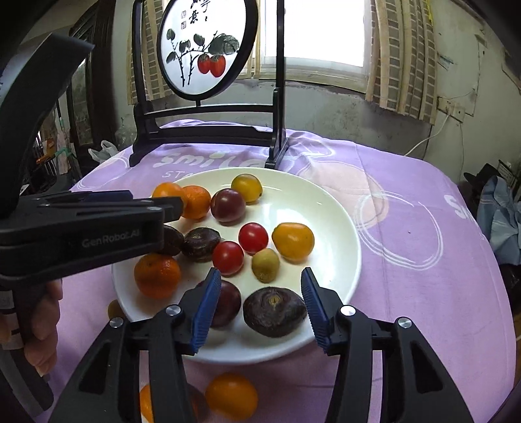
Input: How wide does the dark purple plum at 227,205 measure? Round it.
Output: Around 4 centimeters, I'd say.
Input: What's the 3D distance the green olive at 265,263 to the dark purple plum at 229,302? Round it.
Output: Just about 5 centimeters.
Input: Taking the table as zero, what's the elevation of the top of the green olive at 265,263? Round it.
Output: It reaches 3 centimeters.
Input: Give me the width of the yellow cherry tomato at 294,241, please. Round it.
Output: Roughly 4 centimeters.
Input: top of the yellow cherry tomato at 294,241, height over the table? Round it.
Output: It reaches 4 centimeters.
